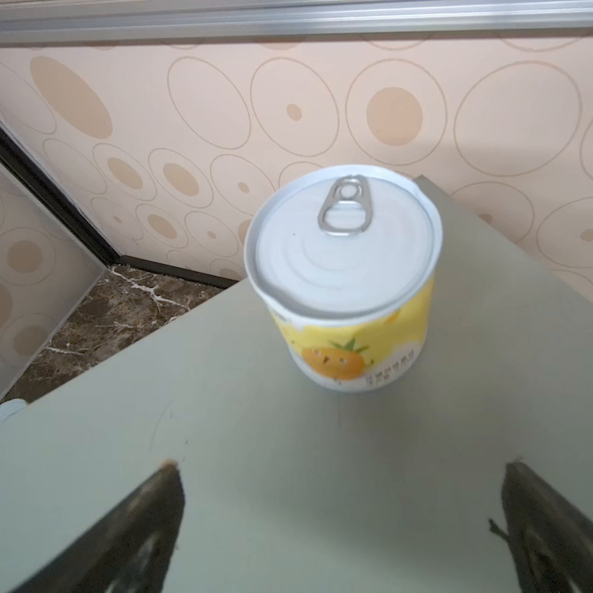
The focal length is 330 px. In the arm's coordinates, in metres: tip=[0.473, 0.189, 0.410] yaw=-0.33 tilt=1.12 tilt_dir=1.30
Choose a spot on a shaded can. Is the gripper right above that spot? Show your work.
Shaded can: at (347, 233)
Going straight down, the gripper lands at: (353, 505)
Error right in the picture ~ 0.005 m
Error up in the picture ~ 0.078 m
Picture right, in the arm's axes = (cos(yaw), sin(yaw)) = (cos(-0.33), sin(-0.33)) = (0.946, -0.324)
Picture up, in the arm's axes = (-sin(yaw), cos(yaw)) = (0.324, 0.946)
Move = error right * picture right + error up * picture up = 0.005 * (0.946, -0.324) + 0.078 * (0.324, 0.946) = (0.030, 0.072) m
Target = tip + move = (0.473, 0.189) + (0.030, 0.072) = (0.503, 0.261) m
Distance to move = sqrt(0.030**2 + 0.072**2) = 0.078 m
Lined up (within 0.02 m)? 0.078 >= 0.02, so no
